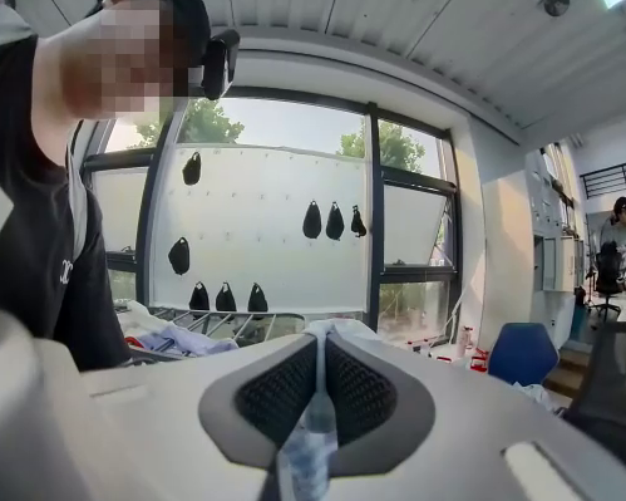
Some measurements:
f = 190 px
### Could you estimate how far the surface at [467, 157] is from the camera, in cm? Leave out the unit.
135.9

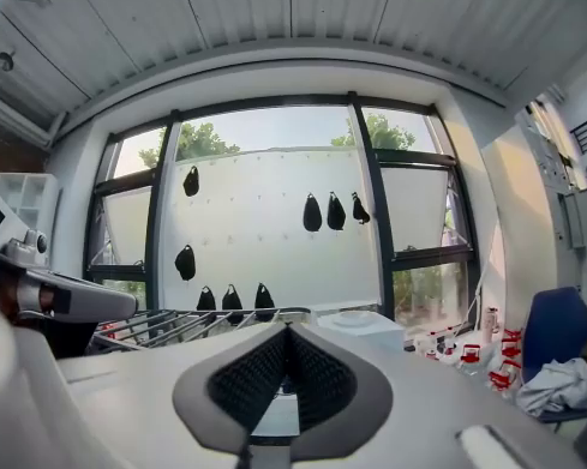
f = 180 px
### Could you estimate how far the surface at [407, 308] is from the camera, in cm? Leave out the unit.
125.4

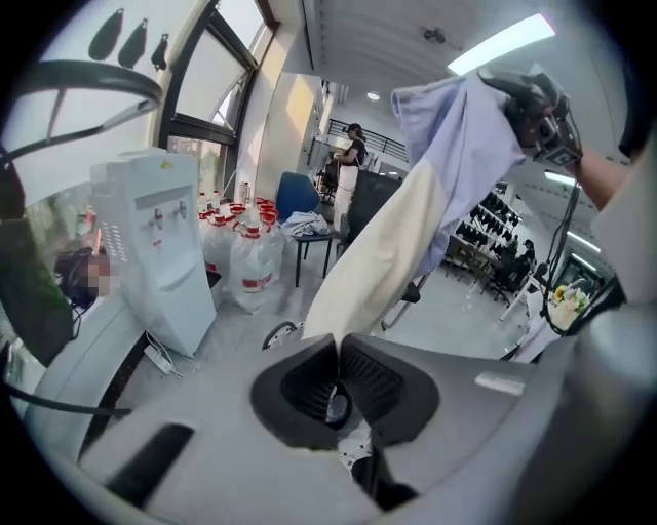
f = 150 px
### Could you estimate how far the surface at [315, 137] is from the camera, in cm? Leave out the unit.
173.9

